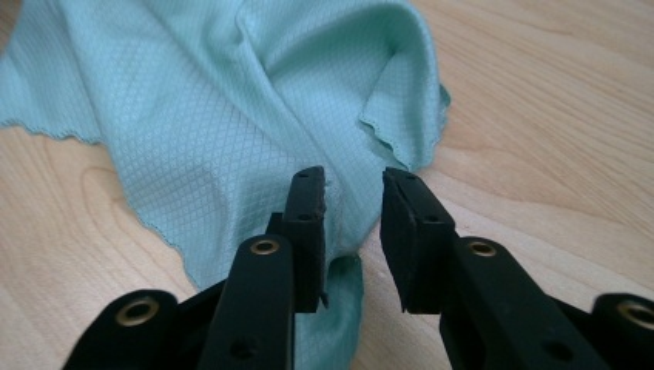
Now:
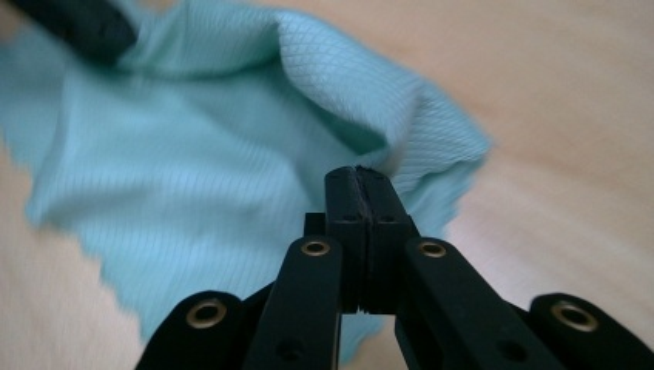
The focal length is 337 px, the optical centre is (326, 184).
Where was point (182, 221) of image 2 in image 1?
hidden
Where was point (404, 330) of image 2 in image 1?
on the gripper
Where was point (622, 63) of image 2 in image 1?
[599, 90]
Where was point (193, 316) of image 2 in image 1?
on the gripper
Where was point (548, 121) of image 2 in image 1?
[535, 157]
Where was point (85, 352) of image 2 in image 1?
out of view
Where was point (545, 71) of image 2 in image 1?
[527, 104]
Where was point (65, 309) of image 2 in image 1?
out of view
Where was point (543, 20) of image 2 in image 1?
[519, 50]
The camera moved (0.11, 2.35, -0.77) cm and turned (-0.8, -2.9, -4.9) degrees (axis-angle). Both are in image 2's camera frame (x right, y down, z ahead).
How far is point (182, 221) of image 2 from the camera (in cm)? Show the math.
Same point in image 1: hidden, so can't triangulate
Depth by eye ≈ 11.1 cm
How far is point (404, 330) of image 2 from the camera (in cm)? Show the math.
Same point in image 1: it moves with the camera, so can't triangulate
Depth by eye ≈ 7.3 cm
